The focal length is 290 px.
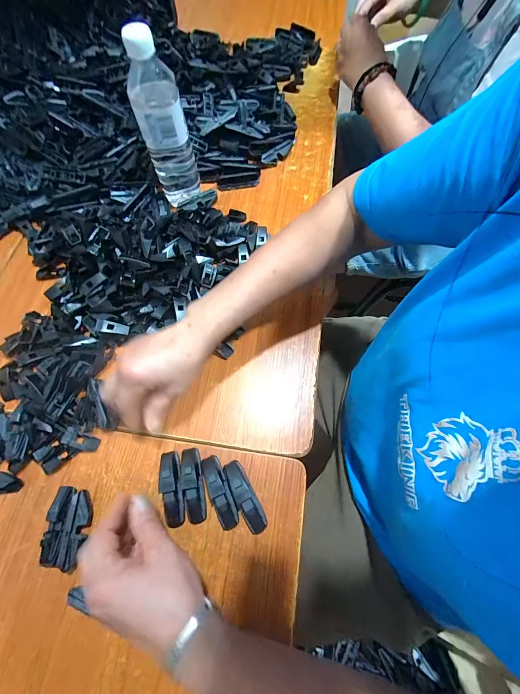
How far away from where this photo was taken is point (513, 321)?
17.9 centimetres

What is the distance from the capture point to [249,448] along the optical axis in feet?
1.144

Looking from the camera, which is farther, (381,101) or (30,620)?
(381,101)

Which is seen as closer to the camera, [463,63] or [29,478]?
[29,478]

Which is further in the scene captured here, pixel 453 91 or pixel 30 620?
pixel 453 91

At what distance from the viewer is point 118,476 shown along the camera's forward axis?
1.131 ft

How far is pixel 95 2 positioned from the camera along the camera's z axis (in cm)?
66.8

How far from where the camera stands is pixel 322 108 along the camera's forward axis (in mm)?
613

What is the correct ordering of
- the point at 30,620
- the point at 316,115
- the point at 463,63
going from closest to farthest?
1. the point at 30,620
2. the point at 463,63
3. the point at 316,115

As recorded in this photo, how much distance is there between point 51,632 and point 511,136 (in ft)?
1.786

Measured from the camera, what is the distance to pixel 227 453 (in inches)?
13.67

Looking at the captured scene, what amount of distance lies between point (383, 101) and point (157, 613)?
2.380ft

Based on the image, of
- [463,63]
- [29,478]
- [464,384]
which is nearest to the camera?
[464,384]

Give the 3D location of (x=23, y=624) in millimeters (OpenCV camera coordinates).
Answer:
(-237, 278, 295)

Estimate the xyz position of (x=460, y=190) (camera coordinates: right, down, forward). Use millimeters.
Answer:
(139, -108, 204)

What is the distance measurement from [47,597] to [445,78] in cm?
88.0

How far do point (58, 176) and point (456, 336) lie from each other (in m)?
0.606

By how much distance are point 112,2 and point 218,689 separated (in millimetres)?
1162

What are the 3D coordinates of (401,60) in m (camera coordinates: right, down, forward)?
(0.423, -0.856, 0.878)

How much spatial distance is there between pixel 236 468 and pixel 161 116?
0.452 m

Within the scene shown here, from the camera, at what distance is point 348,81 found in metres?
0.555

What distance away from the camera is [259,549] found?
310mm

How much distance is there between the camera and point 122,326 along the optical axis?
1.289ft
